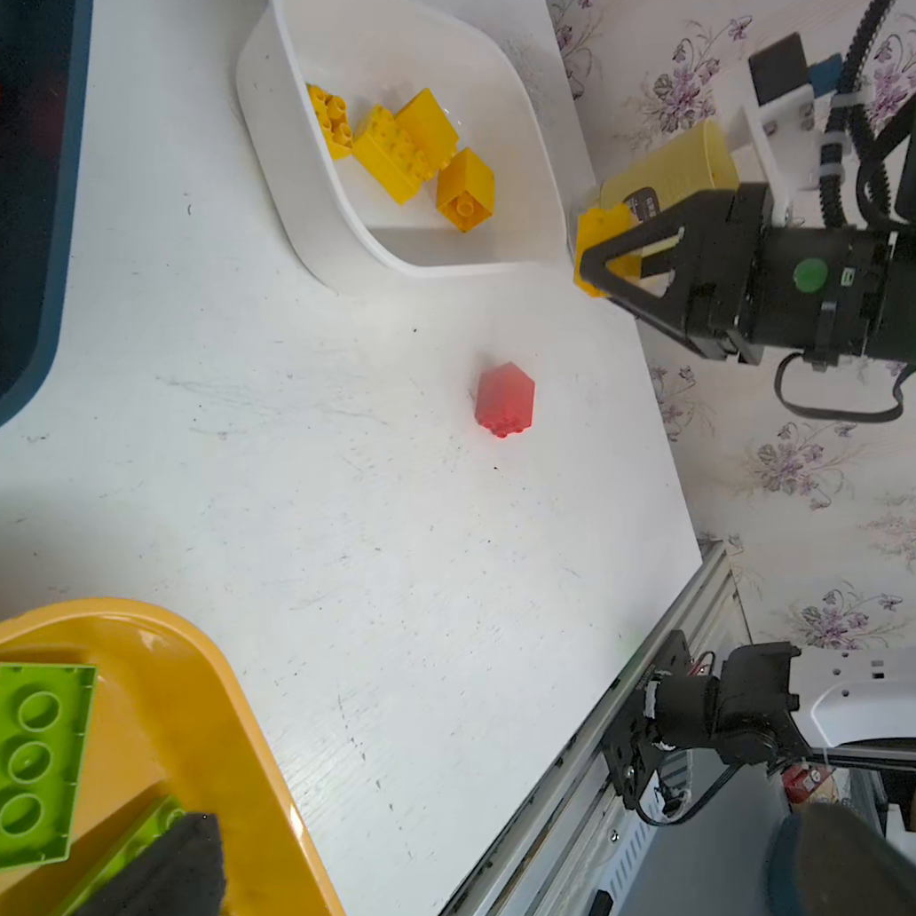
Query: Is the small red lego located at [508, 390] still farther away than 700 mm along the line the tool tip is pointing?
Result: no
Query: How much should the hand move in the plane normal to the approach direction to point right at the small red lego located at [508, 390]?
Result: left 2 mm, down 49 mm
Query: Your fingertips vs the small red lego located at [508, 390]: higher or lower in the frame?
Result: lower
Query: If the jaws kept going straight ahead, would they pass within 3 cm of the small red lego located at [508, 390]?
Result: no
